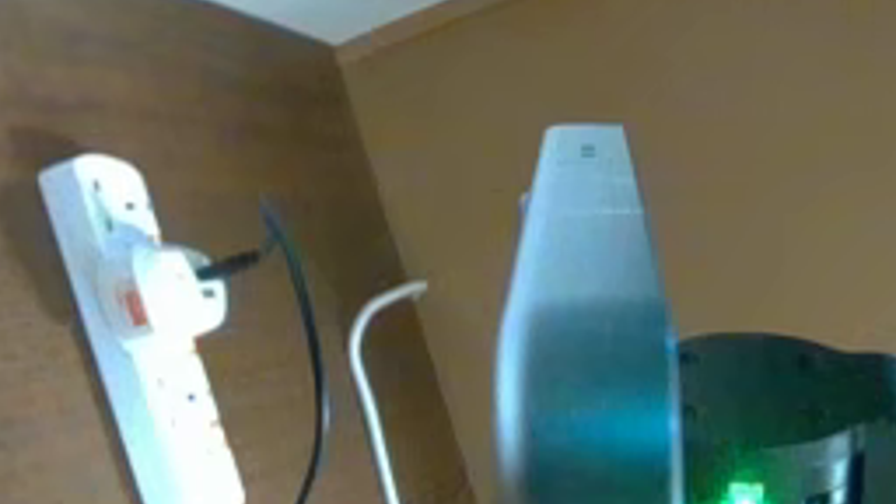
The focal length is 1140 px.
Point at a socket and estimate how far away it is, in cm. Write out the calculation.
Location: (92, 187)
Opposite edges: (96, 360), (179, 332)
Apparent span = sqrt((179 - 96)**2 + (360 - 332)**2) = 88 px
Real span ~ 4.4 cm
Depth = focal length * real span / apparent span = 1140 * 4.4 / 88 = 57.0 cm
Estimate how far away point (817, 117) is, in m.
0.914
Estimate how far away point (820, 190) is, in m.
0.920
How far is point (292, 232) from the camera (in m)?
0.829
